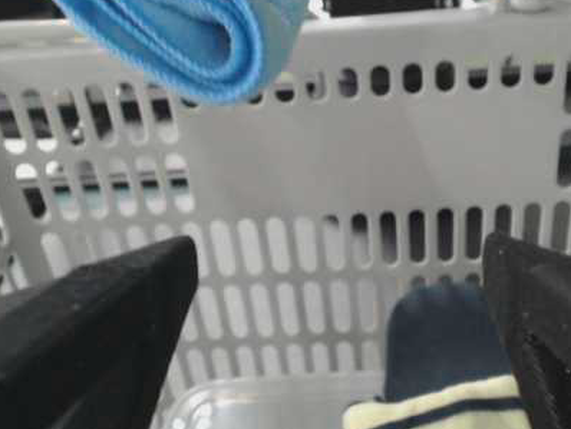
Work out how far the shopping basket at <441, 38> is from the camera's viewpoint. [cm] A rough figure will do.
roughly 37 centimetres
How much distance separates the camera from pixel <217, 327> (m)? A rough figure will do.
roughly 0.44 metres
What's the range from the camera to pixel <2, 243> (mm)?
roughly 406 millimetres
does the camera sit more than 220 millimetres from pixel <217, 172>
yes
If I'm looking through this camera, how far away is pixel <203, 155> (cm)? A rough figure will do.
roughly 40 centimetres
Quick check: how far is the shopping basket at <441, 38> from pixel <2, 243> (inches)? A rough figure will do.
roughly 8 inches
